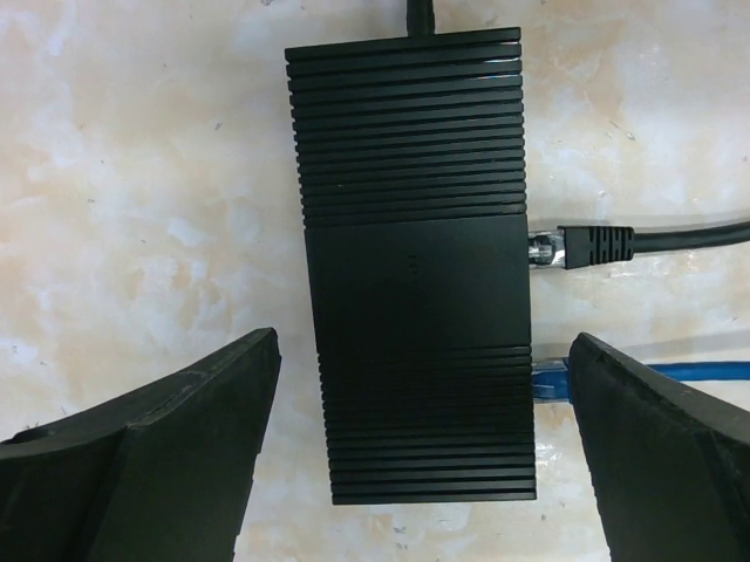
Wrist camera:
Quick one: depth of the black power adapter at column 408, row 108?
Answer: 14.0 cm
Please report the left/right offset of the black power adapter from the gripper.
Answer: 0.3 cm left
